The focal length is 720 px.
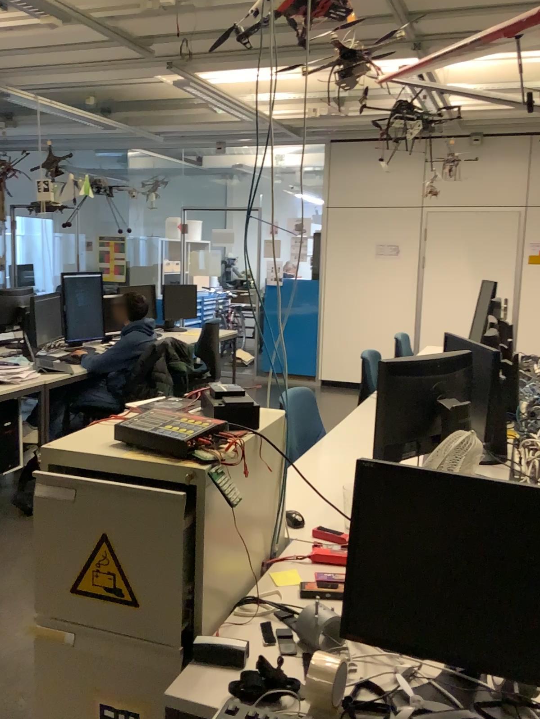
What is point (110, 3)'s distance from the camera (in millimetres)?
3883

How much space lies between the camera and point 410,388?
2423 mm

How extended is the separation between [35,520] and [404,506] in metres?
0.82

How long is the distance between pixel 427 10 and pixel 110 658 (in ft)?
11.0

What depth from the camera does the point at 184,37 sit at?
4082 millimetres

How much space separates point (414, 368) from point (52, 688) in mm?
1445

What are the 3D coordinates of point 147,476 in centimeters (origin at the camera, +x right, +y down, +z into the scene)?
(-26, 25, 153)

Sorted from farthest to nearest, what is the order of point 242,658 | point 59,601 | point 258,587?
point 258,587
point 59,601
point 242,658

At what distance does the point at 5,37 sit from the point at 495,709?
4511 millimetres

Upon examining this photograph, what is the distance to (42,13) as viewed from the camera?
3634 millimetres

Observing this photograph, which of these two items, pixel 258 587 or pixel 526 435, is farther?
pixel 526 435

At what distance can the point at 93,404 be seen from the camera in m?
4.49

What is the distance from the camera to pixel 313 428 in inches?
129

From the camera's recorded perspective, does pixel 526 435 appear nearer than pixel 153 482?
No

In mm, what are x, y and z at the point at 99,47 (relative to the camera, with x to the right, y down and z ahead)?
(-1069, -1966, 4420)

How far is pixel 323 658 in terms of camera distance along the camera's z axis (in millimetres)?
1462

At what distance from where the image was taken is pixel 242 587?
1.79 m

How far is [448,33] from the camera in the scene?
12.0 ft

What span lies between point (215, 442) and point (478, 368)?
124 centimetres

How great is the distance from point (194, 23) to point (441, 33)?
1.35 meters

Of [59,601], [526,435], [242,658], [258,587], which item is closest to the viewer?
[242,658]

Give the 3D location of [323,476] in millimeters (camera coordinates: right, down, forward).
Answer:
(193, 424, 2634)
